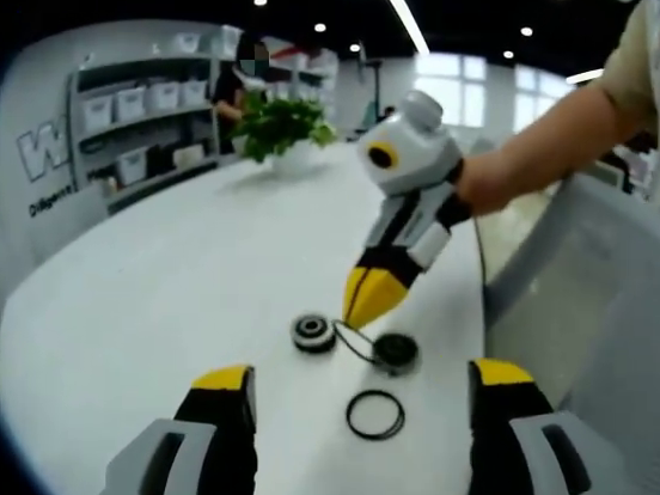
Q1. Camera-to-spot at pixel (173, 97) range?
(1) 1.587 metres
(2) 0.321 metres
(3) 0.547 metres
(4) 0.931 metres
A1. 1

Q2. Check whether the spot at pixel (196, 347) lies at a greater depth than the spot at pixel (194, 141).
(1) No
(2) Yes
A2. 1

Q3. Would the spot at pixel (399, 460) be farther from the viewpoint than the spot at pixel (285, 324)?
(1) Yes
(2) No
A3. 2

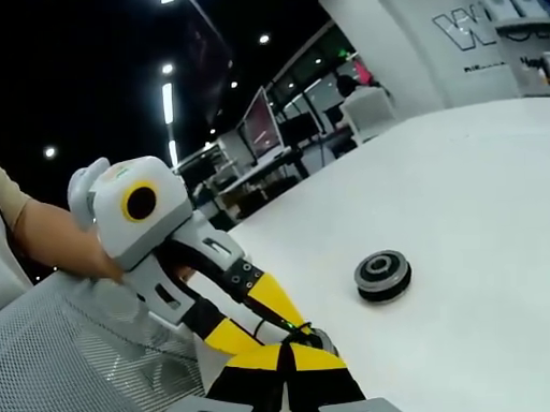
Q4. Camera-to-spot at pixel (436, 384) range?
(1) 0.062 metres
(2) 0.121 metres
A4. 1

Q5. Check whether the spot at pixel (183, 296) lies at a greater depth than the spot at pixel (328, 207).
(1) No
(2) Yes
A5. 1

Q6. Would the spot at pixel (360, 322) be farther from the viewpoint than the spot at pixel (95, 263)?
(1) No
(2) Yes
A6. 1

